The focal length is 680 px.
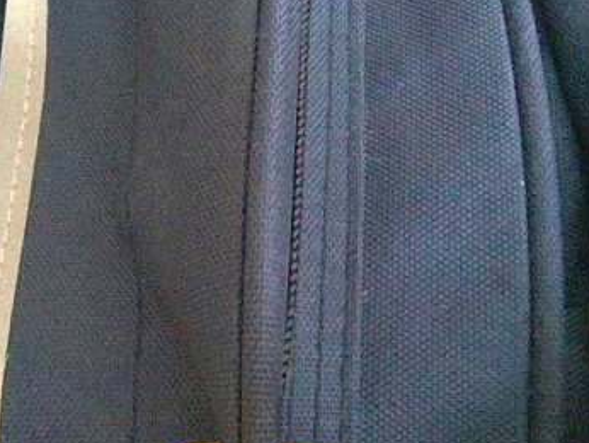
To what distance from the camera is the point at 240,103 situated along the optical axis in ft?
0.325

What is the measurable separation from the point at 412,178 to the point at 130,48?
0.058m

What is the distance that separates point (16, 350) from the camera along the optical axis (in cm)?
11.5

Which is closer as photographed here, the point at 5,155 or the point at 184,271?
the point at 184,271

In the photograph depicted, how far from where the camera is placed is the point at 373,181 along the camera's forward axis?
121 mm

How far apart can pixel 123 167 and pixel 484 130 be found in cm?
6.7

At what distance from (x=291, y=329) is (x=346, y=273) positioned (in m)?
0.018

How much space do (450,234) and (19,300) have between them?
0.078m

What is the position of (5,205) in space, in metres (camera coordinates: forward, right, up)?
(0.122, -0.054, 0.003)

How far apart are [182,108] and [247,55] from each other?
0.052ft

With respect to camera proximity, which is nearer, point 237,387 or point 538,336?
point 237,387

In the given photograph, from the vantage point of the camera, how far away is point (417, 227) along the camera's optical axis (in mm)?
121

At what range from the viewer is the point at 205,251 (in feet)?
0.327

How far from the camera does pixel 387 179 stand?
0.400ft

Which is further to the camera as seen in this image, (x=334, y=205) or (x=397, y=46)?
(x=397, y=46)

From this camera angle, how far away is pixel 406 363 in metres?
0.116

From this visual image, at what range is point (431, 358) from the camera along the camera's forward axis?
0.118m

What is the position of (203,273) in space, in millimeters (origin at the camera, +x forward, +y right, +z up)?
(99, -14, -8)

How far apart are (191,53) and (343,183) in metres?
0.032

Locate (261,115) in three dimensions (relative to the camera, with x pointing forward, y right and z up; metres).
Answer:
(0.096, -0.005, 0.015)

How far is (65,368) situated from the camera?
11.5 centimetres
